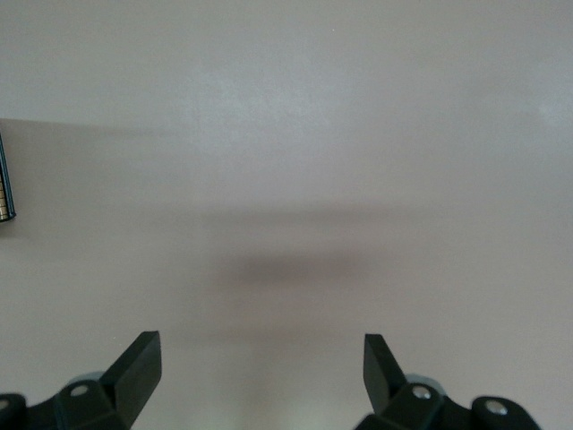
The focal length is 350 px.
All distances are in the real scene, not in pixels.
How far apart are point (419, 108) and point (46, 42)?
1.882ft

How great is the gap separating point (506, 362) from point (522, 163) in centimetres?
36.5

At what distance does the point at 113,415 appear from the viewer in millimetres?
89

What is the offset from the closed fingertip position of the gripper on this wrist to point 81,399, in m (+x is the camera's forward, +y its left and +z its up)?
(-0.057, 0.054, 0.003)

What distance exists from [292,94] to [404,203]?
253mm

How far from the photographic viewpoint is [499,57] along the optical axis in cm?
53.4

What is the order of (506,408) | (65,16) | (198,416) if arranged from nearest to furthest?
(506,408) → (65,16) → (198,416)

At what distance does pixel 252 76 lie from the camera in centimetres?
52.7

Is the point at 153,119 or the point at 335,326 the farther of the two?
the point at 335,326

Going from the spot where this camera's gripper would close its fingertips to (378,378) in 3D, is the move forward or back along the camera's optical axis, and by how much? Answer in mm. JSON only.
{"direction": "back", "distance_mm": 38}

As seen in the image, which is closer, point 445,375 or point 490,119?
point 490,119

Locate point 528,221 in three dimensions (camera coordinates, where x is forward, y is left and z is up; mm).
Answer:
(586, -409, -9)

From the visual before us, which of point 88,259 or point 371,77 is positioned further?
point 88,259

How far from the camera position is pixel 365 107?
0.541 metres

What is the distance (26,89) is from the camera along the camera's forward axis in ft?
1.706

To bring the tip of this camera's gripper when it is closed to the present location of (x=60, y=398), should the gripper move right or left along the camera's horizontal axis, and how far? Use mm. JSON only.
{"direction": "left", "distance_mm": 62}

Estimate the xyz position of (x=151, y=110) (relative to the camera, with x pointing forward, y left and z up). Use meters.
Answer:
(0.532, 0.211, 0.163)

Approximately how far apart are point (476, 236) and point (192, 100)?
20.41 inches

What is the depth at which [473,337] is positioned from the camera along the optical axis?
62.4 centimetres

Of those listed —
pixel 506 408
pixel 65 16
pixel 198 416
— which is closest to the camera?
pixel 506 408

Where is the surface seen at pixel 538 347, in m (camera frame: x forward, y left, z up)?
(0.632, -0.460, -0.241)

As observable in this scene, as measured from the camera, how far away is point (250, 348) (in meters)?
0.612

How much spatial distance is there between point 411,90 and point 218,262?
0.417m

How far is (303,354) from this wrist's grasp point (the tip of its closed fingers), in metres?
0.492

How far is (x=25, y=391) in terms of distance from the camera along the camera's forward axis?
612 millimetres

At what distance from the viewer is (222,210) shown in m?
0.564

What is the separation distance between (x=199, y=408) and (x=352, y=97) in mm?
608
